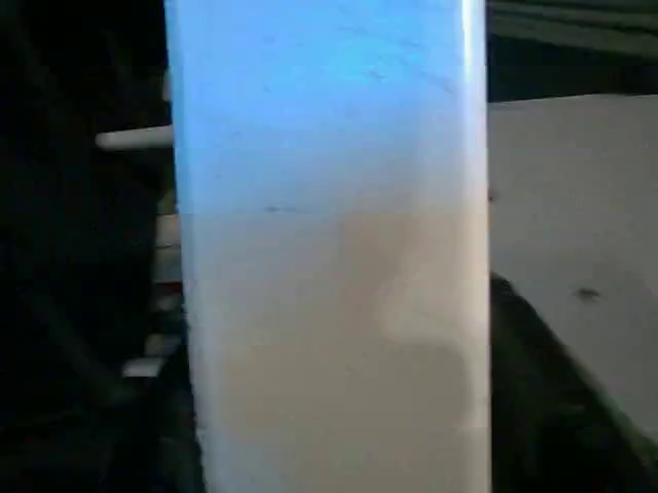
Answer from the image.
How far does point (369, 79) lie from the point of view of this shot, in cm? 6.7 cm
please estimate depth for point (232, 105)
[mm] 68 mm
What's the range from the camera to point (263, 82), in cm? 6.7 cm
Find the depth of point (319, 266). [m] 0.071 m
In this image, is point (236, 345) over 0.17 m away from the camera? Nope
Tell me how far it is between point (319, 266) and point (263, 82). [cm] 3.2 cm
